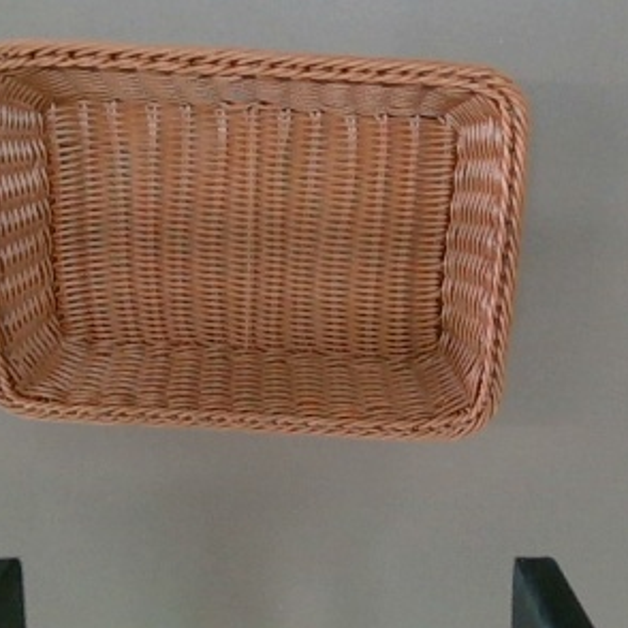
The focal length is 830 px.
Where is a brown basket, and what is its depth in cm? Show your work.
Location: (218, 238)
Edge pixels: (224, 426), (245, 51)
Apparent size = √((245 − 224)² + (426 − 51)²) = 376 px
Real size ≈ 23.7 cm
Depth = focal length × real size ÷ apparent size = 830 × 23.7 ÷ 376 = 52.3 cm
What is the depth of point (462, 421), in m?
0.534
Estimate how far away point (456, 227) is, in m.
0.550
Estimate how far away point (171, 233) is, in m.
0.560
